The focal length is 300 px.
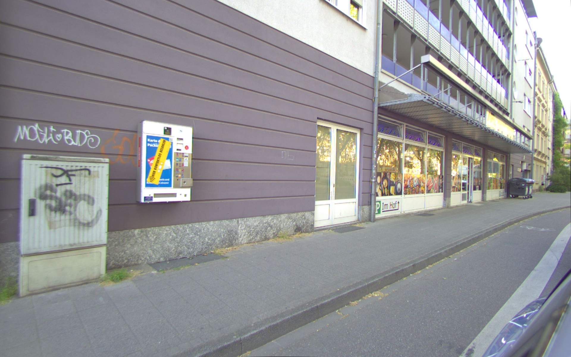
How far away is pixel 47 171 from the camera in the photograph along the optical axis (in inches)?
121

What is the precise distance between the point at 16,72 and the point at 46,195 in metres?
1.30

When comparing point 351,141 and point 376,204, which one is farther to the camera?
point 376,204

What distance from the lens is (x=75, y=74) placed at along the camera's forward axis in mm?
3503

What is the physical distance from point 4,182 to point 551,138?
2113 inches

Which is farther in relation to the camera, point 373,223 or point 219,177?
point 373,223

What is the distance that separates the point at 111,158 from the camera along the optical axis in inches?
149

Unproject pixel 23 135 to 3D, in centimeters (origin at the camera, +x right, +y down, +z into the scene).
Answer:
(-278, -41, 317)

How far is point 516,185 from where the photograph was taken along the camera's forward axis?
2074 centimetres

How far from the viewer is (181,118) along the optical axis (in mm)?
4401

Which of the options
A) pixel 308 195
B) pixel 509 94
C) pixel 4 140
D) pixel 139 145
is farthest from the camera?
pixel 509 94

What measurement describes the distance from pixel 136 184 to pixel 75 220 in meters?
0.87

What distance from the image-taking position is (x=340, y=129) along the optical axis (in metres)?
7.44

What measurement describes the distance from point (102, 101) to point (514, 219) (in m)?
12.2

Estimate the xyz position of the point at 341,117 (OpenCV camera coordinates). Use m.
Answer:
(1.45, -1.35, 7.15)

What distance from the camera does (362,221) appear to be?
786 cm

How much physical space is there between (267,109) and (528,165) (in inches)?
1250

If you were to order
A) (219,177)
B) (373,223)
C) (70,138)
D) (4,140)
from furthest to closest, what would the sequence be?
1. (373,223)
2. (219,177)
3. (70,138)
4. (4,140)

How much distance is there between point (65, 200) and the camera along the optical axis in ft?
10.4

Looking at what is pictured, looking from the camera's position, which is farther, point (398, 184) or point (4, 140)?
point (398, 184)

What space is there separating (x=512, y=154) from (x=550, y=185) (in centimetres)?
2576

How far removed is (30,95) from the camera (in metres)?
3.21

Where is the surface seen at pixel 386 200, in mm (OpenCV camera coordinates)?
(3222, 754, 9056)
